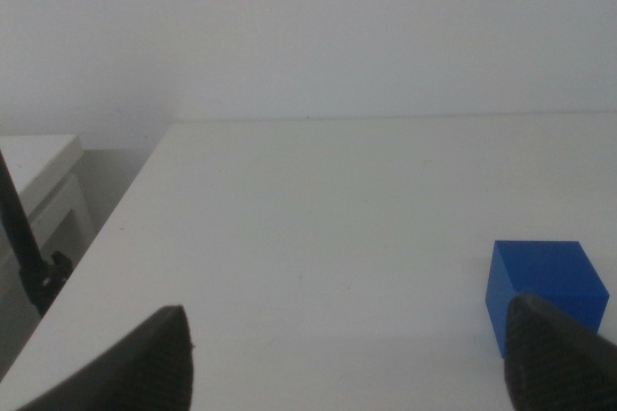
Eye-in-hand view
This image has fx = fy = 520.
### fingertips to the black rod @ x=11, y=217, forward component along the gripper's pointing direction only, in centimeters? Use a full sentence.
The black rod @ x=11, y=217 lies ahead of the gripper tips, along the gripper axis, by 29.6 centimeters.

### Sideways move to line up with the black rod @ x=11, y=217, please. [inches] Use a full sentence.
The side offset from the fingertips to the black rod @ x=11, y=217 works out to 10.6 inches left.

